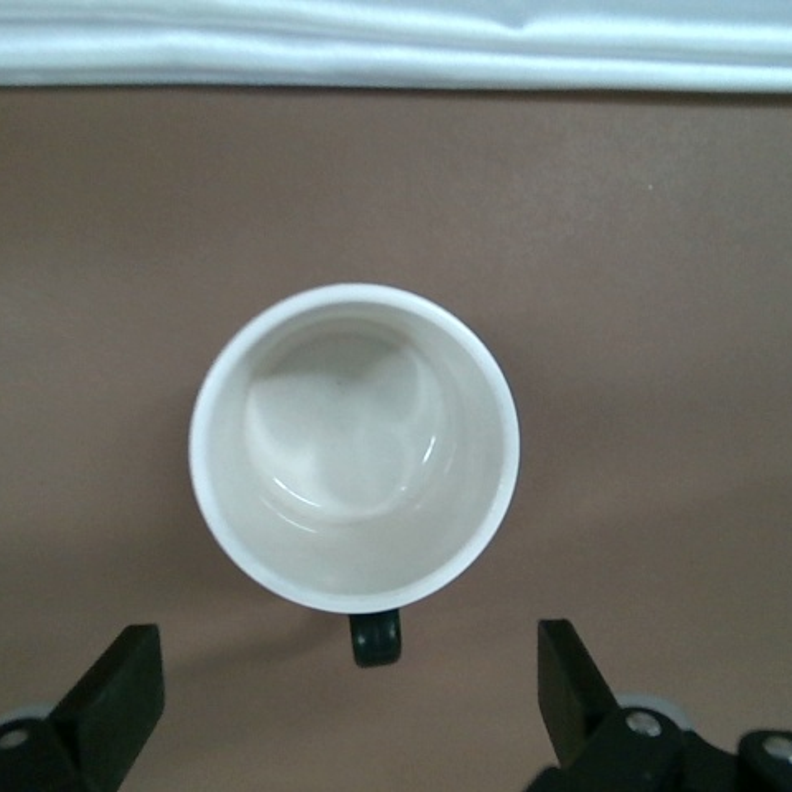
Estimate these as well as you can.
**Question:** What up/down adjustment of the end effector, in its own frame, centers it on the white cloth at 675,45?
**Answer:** 19 centimetres up

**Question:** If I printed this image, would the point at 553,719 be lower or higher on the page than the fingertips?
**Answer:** lower

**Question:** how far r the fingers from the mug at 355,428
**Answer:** 11 centimetres

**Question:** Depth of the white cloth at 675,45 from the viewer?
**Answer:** 26 centimetres

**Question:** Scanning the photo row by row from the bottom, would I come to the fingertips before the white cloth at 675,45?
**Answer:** yes

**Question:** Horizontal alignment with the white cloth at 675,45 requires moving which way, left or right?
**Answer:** right

